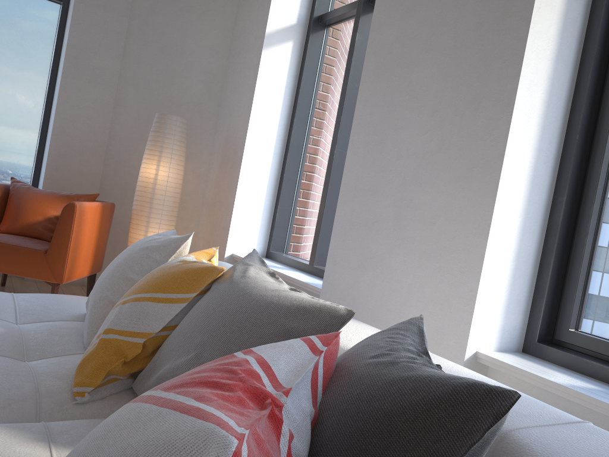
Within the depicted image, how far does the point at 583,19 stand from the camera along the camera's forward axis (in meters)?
2.11

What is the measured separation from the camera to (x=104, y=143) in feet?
15.3

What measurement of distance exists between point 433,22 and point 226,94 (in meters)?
2.31

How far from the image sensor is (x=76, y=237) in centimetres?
345

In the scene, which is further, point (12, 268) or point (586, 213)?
point (12, 268)

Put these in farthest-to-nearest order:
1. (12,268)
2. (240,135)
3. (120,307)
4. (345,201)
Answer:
(240,135) > (12,268) > (345,201) > (120,307)

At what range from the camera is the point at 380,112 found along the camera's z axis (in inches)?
103

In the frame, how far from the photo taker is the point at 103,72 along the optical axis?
4588 millimetres

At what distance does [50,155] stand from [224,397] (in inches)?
176

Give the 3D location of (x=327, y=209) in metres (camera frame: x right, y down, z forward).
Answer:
(0.16, -0.13, 3.54)

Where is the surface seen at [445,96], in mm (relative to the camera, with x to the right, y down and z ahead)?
(605, -564, 2257)

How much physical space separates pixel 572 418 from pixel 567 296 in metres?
1.30

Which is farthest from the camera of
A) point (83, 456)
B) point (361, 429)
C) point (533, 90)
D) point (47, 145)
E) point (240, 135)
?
point (47, 145)

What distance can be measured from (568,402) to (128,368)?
1432 mm

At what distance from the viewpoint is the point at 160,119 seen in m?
4.03

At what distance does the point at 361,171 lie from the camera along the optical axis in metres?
2.68

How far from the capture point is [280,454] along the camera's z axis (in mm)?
569

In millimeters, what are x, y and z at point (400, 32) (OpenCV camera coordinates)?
(469, -956, 2573)

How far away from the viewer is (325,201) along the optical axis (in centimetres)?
352

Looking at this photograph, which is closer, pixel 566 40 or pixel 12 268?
pixel 566 40

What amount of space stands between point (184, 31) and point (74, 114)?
1177mm

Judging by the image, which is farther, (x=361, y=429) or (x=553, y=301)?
(x=553, y=301)

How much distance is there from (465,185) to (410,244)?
0.37 meters
